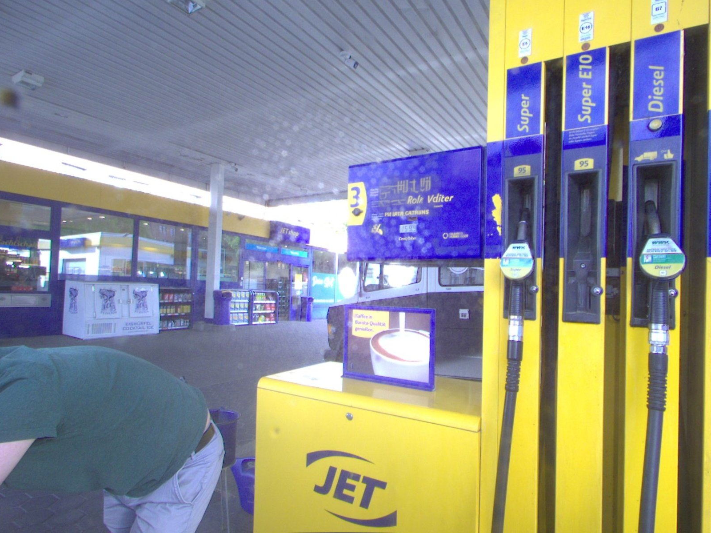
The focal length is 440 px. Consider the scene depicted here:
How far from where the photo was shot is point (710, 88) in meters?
1.22

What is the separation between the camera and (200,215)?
12.8 m

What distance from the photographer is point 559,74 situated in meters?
1.14

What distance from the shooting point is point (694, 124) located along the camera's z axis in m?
1.20

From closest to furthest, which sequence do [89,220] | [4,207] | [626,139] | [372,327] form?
[626,139], [372,327], [4,207], [89,220]

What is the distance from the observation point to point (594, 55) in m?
1.09

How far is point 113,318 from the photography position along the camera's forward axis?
31.7 feet

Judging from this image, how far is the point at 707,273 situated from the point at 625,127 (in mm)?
378

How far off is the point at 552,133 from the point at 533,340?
4056 millimetres

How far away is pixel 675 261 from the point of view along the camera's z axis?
109 cm

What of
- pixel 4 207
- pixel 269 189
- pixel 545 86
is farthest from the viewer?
pixel 269 189

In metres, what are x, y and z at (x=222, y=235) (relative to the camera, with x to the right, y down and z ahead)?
(-3.83, -0.85, 12.45)

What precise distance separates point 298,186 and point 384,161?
13.9 m

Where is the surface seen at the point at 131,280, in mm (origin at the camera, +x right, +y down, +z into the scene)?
(-5755, 363, 10989)

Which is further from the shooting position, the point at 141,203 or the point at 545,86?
the point at 141,203

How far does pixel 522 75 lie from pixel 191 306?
39.7 ft

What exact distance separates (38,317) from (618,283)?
36.5ft

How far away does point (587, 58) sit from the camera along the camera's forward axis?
3.63 ft

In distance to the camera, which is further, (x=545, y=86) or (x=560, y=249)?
(x=545, y=86)

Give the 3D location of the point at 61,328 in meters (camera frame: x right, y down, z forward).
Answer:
(-6.63, 1.33, 9.58)

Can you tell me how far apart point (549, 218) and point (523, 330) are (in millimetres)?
4003

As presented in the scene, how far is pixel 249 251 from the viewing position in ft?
48.0

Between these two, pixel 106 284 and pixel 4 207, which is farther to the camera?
pixel 4 207
